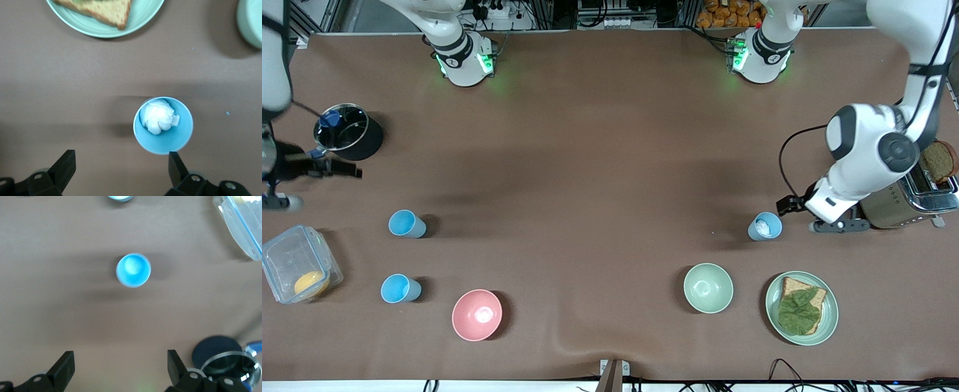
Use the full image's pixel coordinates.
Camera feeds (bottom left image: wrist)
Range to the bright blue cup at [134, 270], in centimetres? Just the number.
41.2
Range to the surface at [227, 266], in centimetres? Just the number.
42.9
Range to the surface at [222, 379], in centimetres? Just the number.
9.9
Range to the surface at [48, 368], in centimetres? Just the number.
58.9
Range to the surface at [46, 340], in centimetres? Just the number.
54.6
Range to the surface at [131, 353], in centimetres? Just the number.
54.3
